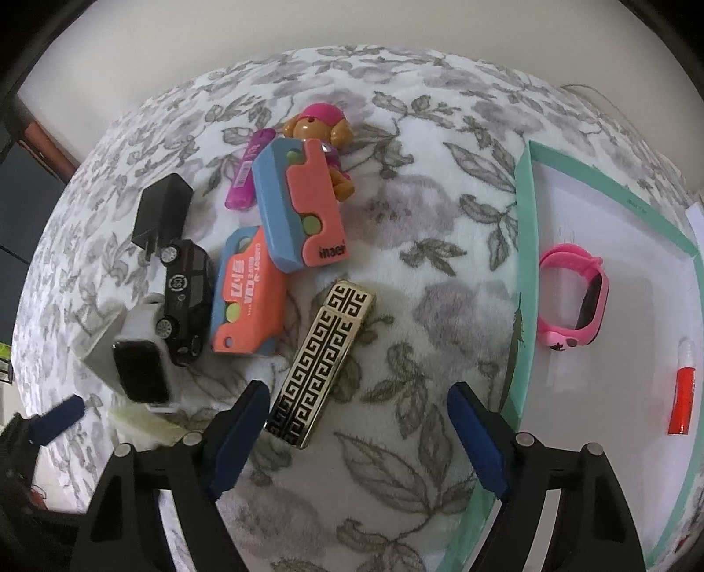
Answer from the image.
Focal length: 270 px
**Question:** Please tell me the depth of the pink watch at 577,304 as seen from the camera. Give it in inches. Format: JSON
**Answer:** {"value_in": 4.7}

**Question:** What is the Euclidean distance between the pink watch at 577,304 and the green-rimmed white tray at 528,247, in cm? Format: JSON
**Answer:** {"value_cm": 5.1}

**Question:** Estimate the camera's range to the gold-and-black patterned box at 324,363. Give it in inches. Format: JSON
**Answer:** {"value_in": 4.6}

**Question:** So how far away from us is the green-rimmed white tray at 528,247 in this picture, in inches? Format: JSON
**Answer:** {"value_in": 4.5}

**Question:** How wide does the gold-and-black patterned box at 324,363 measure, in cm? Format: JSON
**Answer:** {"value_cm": 2.1}

